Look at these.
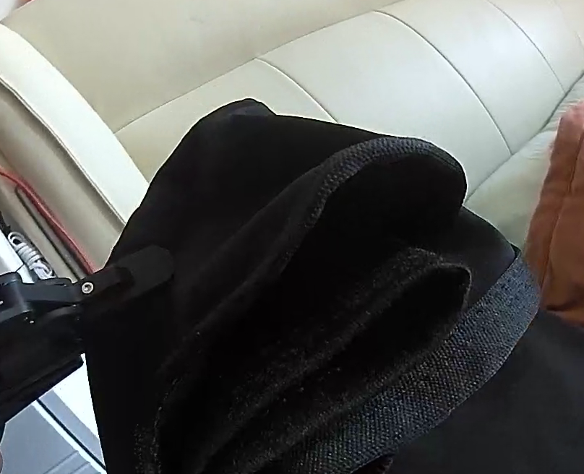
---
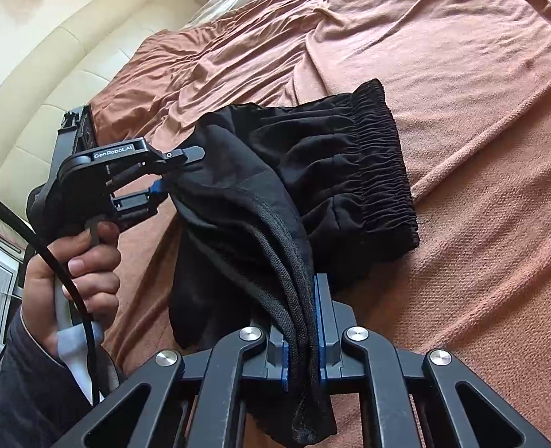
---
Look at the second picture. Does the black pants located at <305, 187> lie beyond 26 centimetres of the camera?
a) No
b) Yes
a) No
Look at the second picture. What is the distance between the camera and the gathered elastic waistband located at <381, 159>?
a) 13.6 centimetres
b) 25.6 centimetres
a) 13.6 centimetres
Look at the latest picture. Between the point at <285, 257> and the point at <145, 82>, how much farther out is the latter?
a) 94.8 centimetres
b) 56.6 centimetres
b) 56.6 centimetres
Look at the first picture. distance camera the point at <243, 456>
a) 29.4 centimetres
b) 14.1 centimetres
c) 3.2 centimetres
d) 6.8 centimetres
d) 6.8 centimetres
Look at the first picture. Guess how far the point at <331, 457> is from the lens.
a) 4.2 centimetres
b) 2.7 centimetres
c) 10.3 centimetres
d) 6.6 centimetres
d) 6.6 centimetres
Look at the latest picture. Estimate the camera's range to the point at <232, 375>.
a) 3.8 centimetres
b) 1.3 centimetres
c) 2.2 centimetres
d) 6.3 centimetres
d) 6.3 centimetres
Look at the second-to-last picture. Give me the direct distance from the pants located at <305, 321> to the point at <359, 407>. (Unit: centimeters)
1.7 centimetres
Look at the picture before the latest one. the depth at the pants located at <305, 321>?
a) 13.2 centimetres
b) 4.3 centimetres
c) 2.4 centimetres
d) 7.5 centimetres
d) 7.5 centimetres
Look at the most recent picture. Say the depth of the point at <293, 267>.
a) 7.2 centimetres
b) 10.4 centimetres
b) 10.4 centimetres
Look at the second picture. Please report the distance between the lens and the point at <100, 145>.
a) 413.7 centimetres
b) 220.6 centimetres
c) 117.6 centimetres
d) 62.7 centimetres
d) 62.7 centimetres
